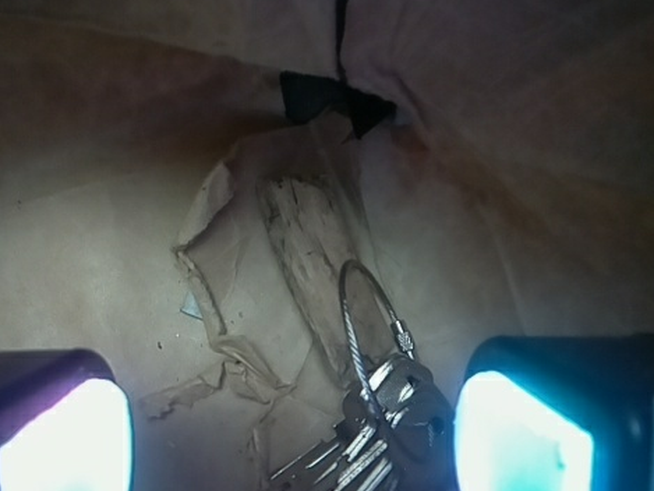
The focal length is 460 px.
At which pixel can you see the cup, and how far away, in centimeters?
I can't tell, because I don't see any cup.
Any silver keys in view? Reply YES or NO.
YES
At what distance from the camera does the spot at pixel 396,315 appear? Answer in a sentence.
The camera is 13.5cm from the spot at pixel 396,315.
